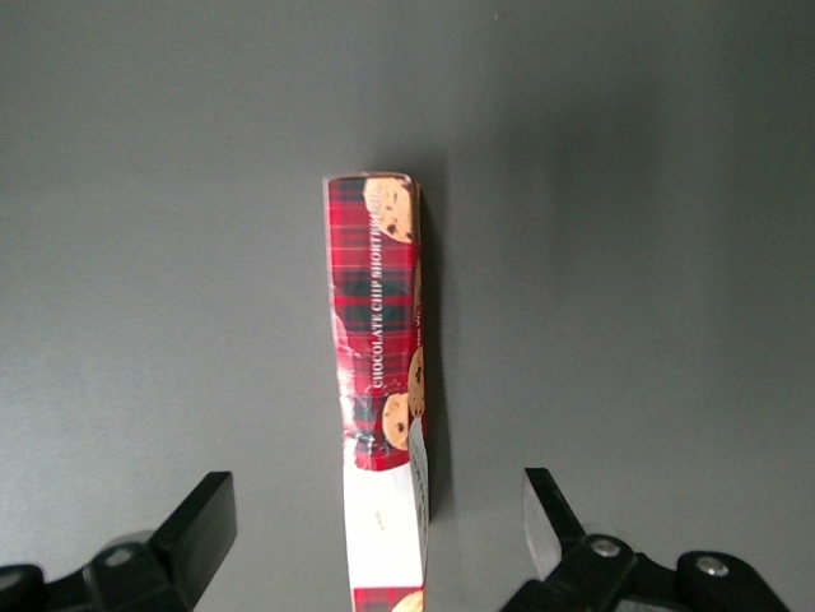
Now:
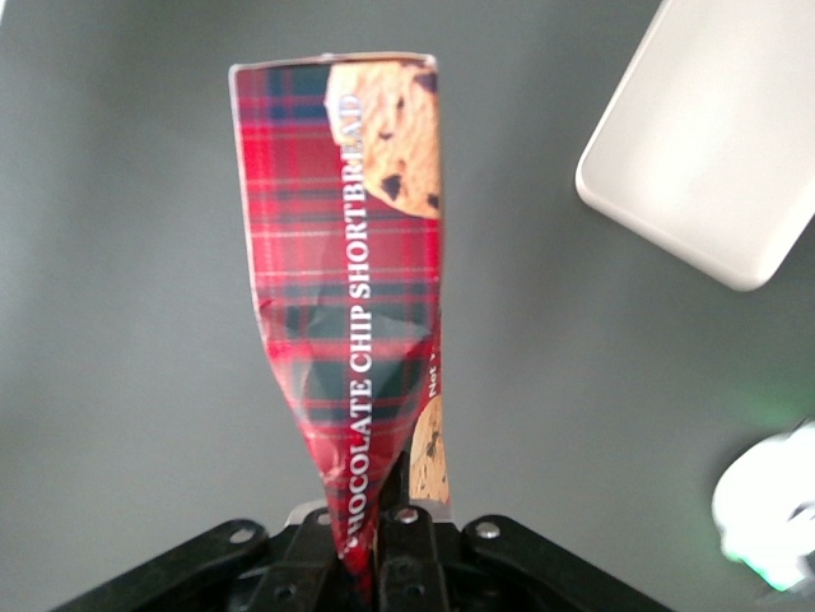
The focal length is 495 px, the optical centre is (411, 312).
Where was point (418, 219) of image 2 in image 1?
moved
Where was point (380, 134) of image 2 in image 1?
moved
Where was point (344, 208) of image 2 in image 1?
moved
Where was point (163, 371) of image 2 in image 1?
[93, 549]
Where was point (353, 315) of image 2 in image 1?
moved
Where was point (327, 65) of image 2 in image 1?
moved
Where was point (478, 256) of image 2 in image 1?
[473, 172]
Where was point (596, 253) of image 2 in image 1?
[677, 69]
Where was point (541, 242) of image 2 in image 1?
[571, 98]
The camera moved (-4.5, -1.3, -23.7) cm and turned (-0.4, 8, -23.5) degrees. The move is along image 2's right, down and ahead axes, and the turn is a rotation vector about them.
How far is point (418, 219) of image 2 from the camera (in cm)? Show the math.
Same point in image 1: it moved, so can't triangulate
Estimated depth ≈ 10.1 cm
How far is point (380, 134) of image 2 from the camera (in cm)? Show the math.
Same point in image 1: it moved, so can't triangulate
Estimated depth ≈ 9.8 cm
